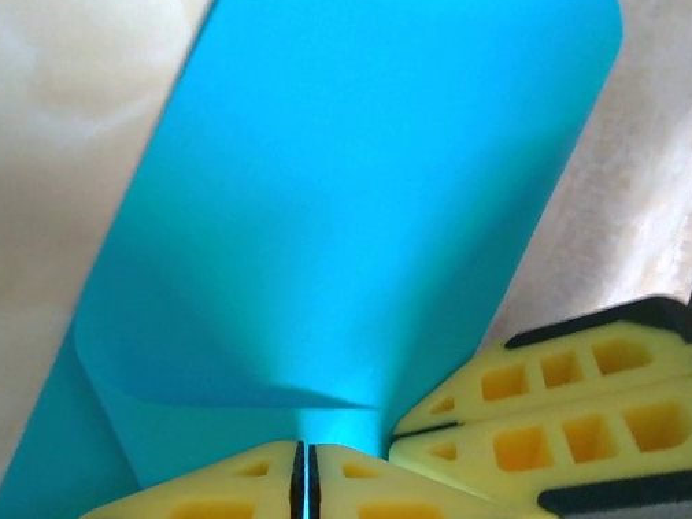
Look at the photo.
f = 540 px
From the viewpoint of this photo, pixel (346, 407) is 4.3 inches away.
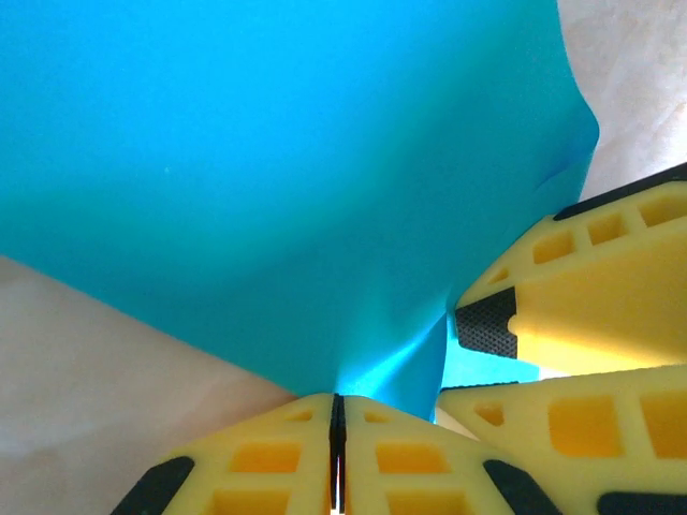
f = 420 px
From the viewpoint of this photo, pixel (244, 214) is 2.7 inches away.
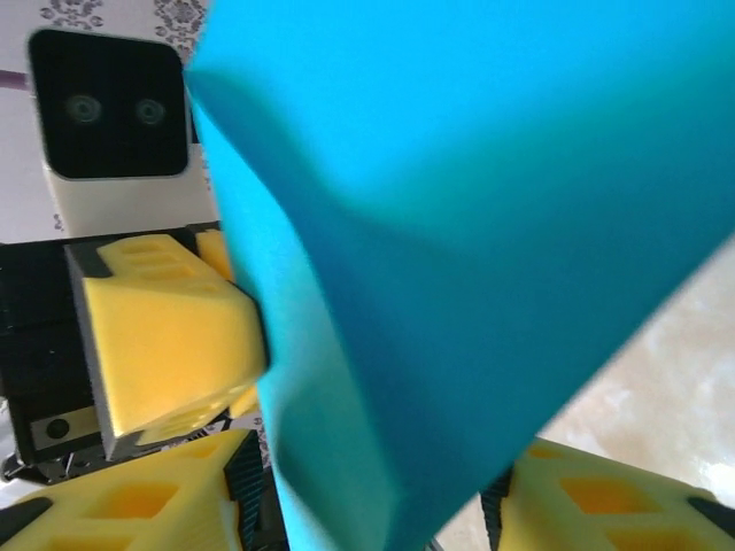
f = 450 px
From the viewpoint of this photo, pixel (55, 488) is 2.7 inches away.
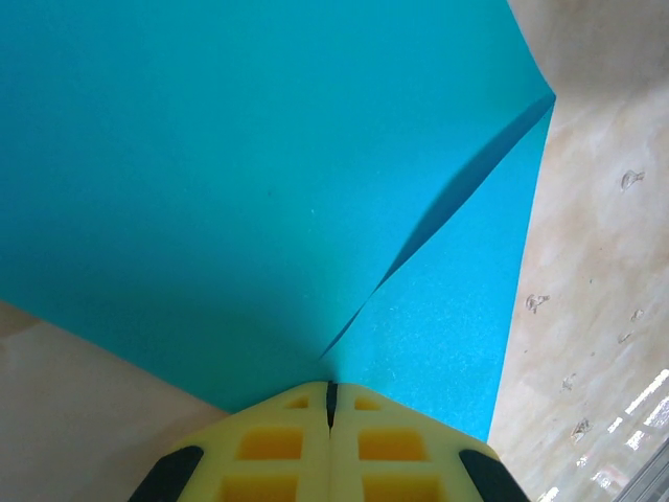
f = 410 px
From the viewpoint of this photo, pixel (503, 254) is 4.3 inches away.
